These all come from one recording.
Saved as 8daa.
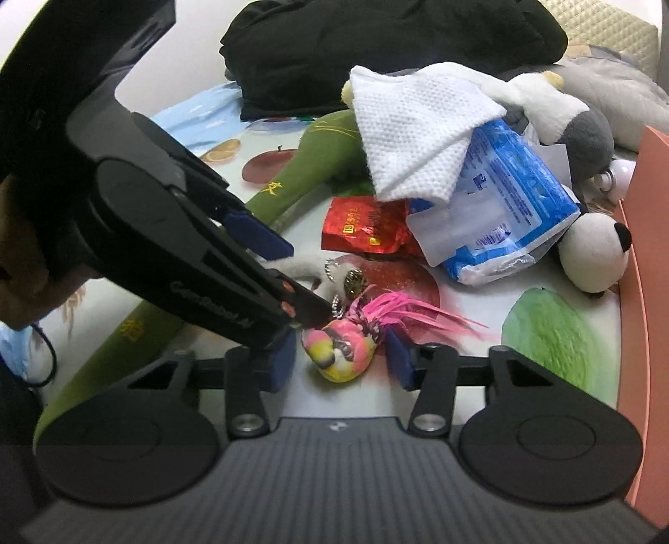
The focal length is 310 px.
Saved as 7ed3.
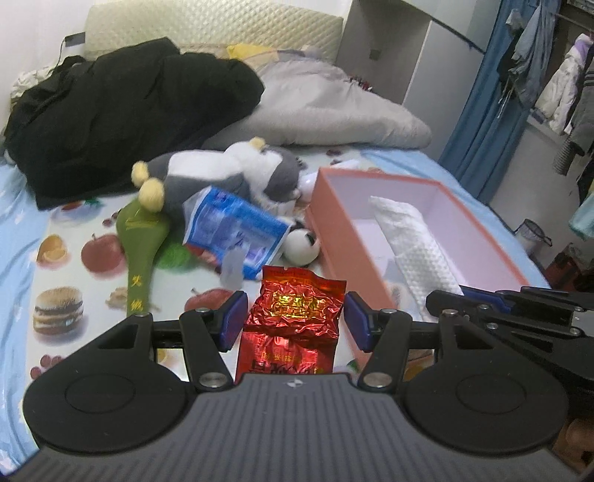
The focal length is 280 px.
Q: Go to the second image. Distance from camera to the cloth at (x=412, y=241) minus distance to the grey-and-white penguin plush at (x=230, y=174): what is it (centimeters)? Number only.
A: -26.6
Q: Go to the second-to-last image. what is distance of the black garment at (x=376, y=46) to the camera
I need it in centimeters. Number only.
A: 38.8
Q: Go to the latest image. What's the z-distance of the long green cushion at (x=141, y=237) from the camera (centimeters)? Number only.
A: 36.7
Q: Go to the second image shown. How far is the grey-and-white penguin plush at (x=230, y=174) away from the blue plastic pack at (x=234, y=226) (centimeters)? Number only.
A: 11.1
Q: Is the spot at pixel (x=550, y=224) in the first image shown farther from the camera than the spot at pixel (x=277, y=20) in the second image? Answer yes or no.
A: No.
